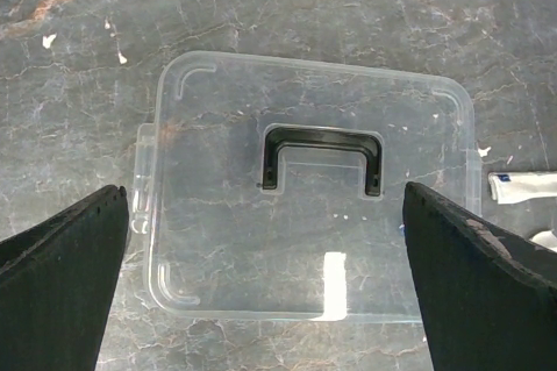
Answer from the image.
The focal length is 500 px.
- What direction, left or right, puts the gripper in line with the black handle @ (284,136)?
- Right, judging by the image.
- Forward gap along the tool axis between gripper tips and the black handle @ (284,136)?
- Around 0.122 meters forward.
